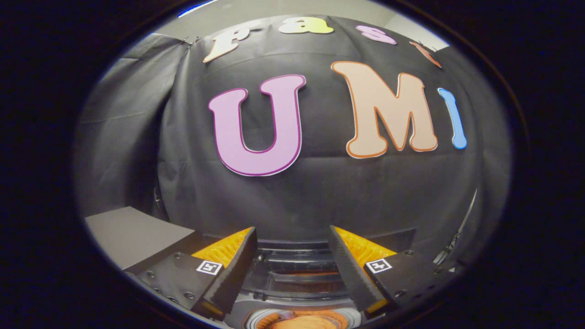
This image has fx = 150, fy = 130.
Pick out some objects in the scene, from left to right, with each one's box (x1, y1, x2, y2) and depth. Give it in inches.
- purple letter U: [208, 74, 306, 176]; 13.6 in
- beige letter M: [331, 61, 438, 158]; 11.4 in

